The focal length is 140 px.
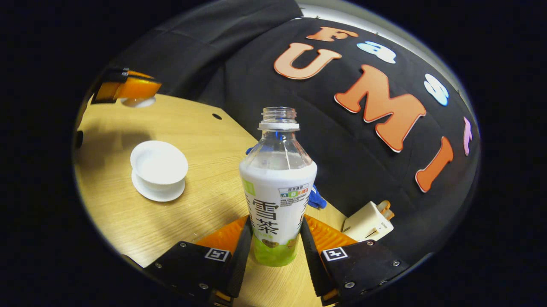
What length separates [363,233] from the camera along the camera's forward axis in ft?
0.92

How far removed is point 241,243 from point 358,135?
0.52 meters

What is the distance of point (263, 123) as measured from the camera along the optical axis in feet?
0.31

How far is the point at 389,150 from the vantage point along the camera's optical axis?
377 millimetres

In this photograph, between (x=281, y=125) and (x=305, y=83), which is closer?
(x=281, y=125)

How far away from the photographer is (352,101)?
1.416ft

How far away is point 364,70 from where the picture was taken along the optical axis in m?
0.39

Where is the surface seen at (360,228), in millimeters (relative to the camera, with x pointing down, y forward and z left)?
(246, 301, -262)

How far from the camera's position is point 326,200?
0.52m

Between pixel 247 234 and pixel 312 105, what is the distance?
54.4 centimetres

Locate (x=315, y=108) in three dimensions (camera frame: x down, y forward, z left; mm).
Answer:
(-224, 506, -165)

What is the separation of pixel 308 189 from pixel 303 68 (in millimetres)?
670

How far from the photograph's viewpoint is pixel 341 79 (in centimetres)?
44.1

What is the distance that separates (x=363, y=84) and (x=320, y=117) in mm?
269

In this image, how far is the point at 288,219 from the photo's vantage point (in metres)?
0.09

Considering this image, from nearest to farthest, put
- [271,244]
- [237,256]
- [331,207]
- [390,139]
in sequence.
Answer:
[237,256], [271,244], [390,139], [331,207]

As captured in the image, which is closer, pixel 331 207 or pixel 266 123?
pixel 266 123

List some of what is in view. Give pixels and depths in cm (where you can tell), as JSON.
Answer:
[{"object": "label", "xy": [277, 213], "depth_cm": 8.9}, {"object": "uncapped clear plastic water bottle", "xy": [277, 187]}, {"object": "lidless white porcelain teacup", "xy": [159, 164]}]
